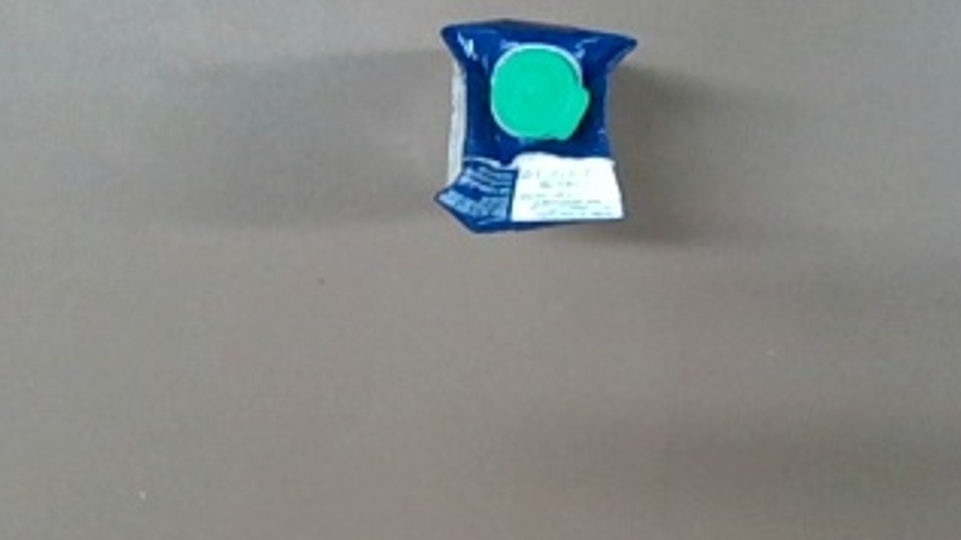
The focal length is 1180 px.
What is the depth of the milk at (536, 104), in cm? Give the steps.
Real size ≈ 7.0 cm
Edge pixels: (532, 225), (540, 25)
Apparent size = sqrt((540 - 532)^2 + (225 - 25)^2) = 200 px
Distance from the camera = focal length * real size / apparent size = 1180 * 7.0 / 200 = 41.3 cm
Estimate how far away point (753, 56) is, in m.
0.595
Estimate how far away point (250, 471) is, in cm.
64.0
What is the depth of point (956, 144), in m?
0.601
